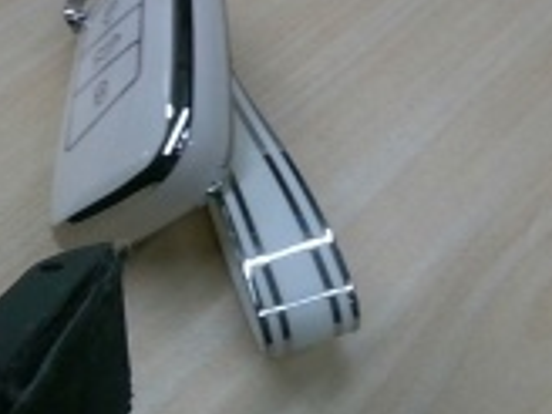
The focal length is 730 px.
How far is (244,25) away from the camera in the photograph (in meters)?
0.184

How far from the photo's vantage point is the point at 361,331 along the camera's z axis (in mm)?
140

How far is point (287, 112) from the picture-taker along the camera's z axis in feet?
0.555

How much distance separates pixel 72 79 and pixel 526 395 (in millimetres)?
114

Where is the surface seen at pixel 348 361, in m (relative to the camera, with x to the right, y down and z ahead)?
(0.014, 0.029, 0.137)

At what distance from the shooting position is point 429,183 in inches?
6.20

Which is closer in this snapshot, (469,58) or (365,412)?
(365,412)

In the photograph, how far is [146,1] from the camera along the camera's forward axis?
0.496 ft

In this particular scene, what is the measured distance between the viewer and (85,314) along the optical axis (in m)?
0.083

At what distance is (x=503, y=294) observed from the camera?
143 millimetres

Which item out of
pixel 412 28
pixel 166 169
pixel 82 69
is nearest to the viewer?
pixel 166 169

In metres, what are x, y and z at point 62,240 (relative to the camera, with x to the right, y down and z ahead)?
(-0.041, 0.007, 0.143)

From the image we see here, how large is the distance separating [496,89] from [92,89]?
0.091 m

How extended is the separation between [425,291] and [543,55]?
0.072 m

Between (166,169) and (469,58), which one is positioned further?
(469,58)

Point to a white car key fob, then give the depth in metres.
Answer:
(136, 82), 0.141 metres

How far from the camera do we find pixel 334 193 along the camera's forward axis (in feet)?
0.516

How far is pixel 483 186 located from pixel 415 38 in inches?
1.77
